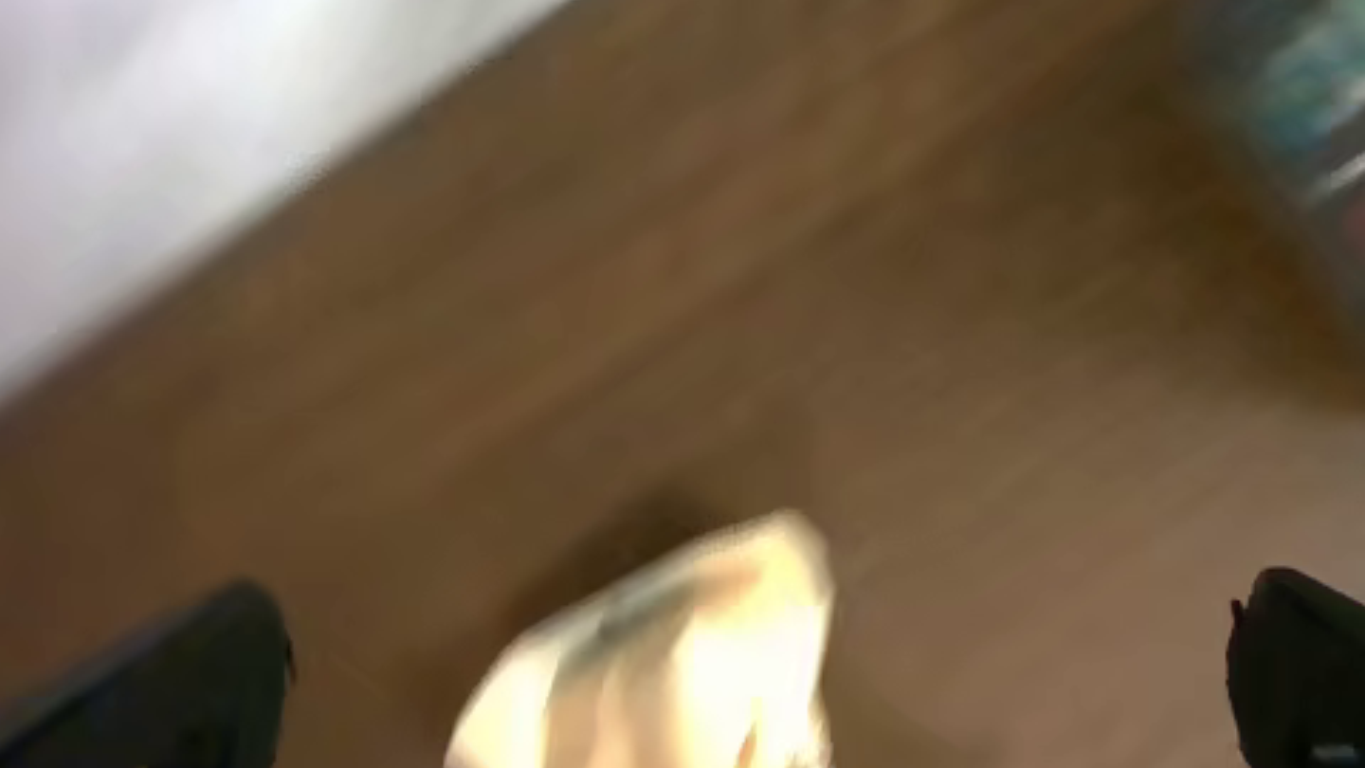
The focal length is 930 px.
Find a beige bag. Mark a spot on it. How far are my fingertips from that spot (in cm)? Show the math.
Where the fingertips would meet: at (777, 627), depth ≈ 9.5 cm
Beige bag: at (644, 709), depth ≈ 31.7 cm
Ahead = object depth - fingertip depth = 31.7 - 9.5 = 22.2 cm
Right of the fingertips ≈ -4.8 cm
Down from the fingertips ≈ 10.7 cm
Straight-line distance = √(ahead² + right² + down²) = √(22.2² + (-4.8)² + 10.7²) = 25.1 cm
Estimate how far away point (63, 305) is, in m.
0.401
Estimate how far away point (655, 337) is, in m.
0.384
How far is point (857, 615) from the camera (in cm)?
35.7
